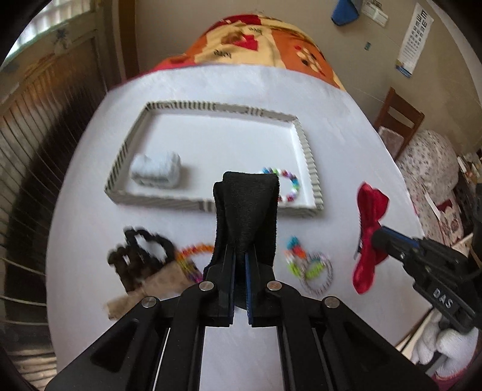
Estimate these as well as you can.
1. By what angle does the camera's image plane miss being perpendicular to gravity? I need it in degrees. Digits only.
31
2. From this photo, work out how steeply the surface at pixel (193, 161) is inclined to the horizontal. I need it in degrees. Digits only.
1
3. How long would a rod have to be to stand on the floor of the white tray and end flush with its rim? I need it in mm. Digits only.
34
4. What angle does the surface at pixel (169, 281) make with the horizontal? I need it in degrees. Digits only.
7
